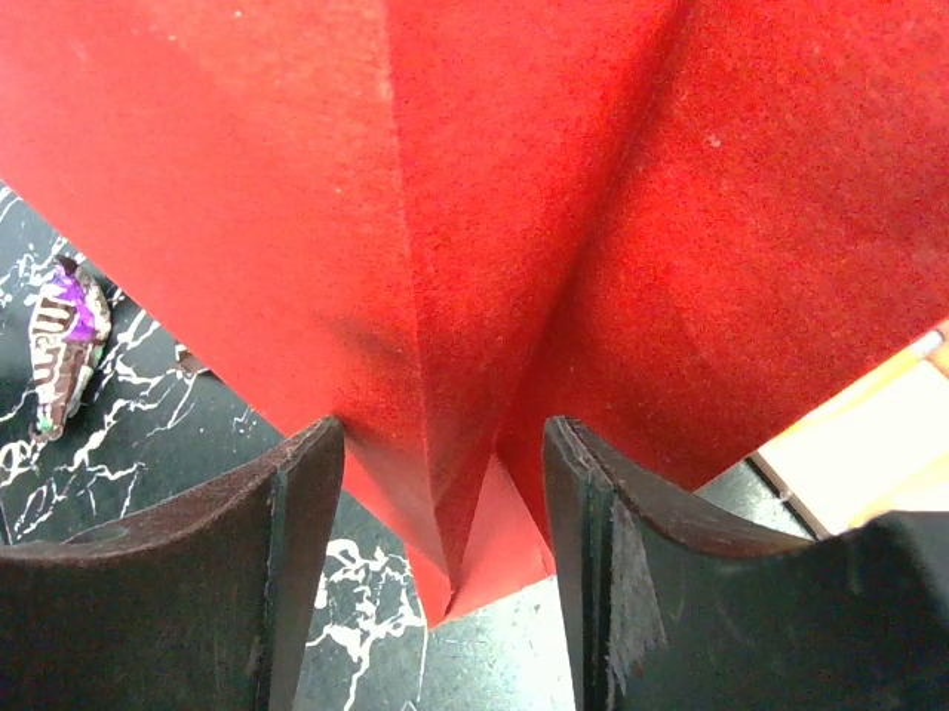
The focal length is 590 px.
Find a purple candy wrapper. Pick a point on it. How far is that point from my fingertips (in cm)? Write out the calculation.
Where the fingertips would meet: at (443, 426), depth ≈ 14.9 cm
Purple candy wrapper: at (70, 322), depth ≈ 36.9 cm
Ahead = object depth - fingertip depth = 36.9 - 14.9 = 22.0 cm
Right of the fingertips ≈ -25.1 cm
Down from the fingertips ≈ -4.2 cm
Straight-line distance = √(ahead² + right² + down²) = √(22.0² + (-25.1)² + (-4.2)²) = 33.6 cm
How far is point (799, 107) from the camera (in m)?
0.079
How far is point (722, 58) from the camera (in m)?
0.084
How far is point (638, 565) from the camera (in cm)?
7.4
